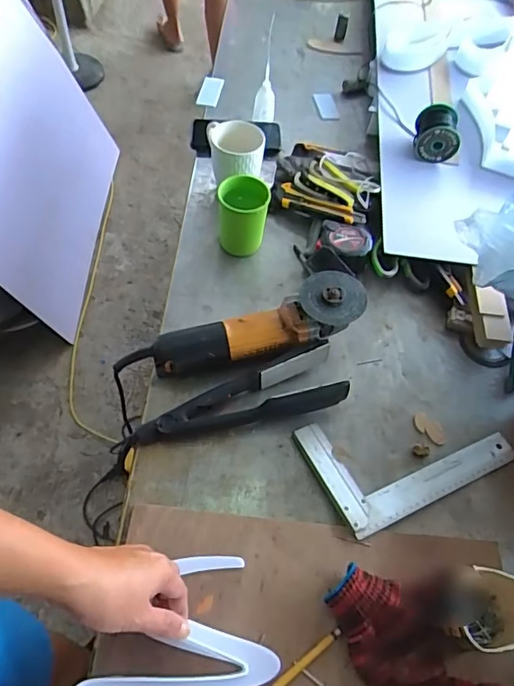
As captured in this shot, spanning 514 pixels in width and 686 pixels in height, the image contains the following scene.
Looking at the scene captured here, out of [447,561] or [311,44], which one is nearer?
[447,561]

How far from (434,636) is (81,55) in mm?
2523

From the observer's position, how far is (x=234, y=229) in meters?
0.756

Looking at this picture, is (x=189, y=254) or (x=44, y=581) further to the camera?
(x=189, y=254)

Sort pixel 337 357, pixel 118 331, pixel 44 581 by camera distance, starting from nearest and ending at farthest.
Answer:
1. pixel 44 581
2. pixel 337 357
3. pixel 118 331

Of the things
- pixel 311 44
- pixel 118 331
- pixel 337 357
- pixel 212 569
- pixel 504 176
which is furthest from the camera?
pixel 118 331

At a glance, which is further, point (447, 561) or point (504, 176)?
point (504, 176)

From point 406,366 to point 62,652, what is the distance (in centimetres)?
78.7

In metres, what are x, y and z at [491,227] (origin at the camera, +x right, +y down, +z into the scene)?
(0.288, -0.141, 0.632)

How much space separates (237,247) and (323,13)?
31.76 inches

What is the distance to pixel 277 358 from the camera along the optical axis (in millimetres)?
652

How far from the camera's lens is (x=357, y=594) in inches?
20.49

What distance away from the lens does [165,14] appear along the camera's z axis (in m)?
2.350

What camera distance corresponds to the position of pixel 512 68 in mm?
1033

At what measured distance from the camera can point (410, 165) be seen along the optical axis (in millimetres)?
902

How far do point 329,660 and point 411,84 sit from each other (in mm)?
1034

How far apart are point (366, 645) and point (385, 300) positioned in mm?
475

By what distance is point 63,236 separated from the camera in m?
1.841

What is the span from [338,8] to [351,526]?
1193 millimetres

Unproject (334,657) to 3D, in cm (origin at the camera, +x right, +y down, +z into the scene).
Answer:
(7.8, 31.8, 51.3)

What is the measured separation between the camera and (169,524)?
572mm

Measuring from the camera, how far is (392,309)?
787mm

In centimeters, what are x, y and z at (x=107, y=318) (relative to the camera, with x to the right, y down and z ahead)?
(-46.6, -7.6, 159.2)
